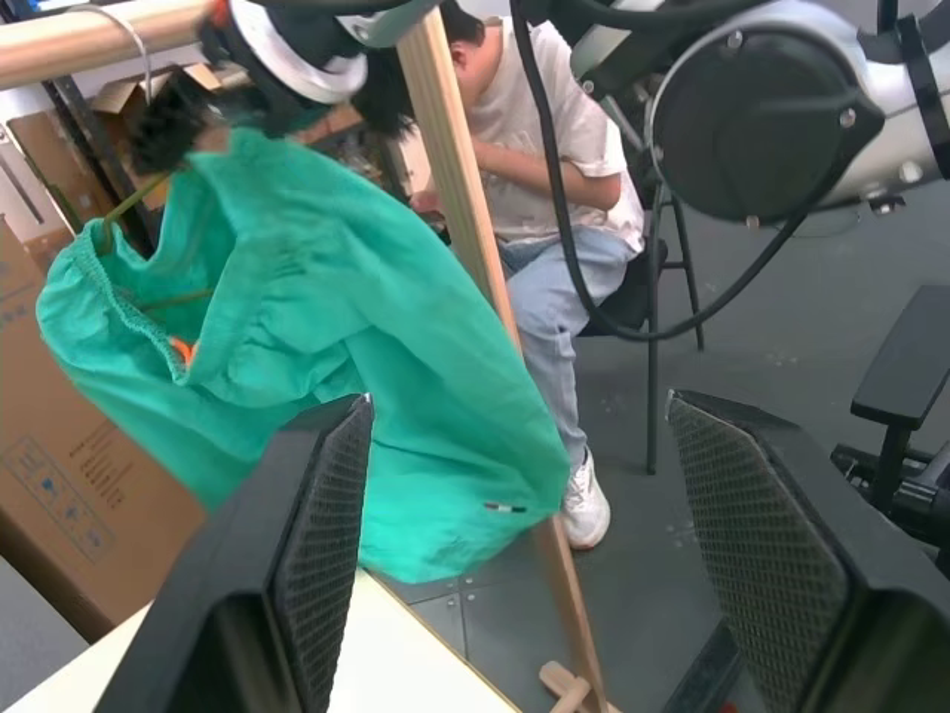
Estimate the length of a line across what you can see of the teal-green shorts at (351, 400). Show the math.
Physical size: about 29.2 cm
Edges: (162, 222), (505, 544)
Size in the image = sqrt((505 - 162)^2 + (544 - 222)^2) = 470 px
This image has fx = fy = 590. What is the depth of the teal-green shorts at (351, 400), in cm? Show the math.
Depth = focal length * physical size / size in the image = 590 * 29.2 / 470 = 36.7 cm
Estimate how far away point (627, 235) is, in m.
1.191
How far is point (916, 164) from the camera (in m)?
0.206
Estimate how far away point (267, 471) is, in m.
0.073
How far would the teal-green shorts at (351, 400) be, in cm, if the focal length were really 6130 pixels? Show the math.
Depth = focal length * physical size / size in the image = 6130 * 29.2 / 470 = 380.8 cm
